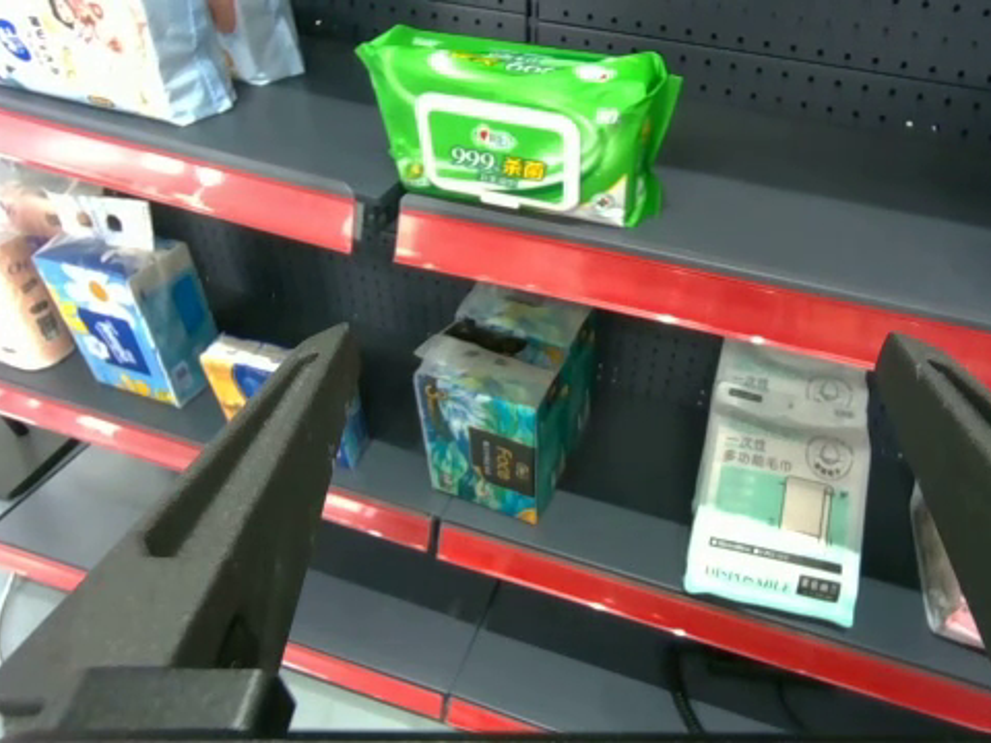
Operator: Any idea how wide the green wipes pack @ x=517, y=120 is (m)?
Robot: roughly 0.106 meters
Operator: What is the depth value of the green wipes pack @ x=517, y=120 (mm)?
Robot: 424 millimeters from the camera.
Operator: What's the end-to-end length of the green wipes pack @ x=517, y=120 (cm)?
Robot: 18.9 centimeters, roughly.
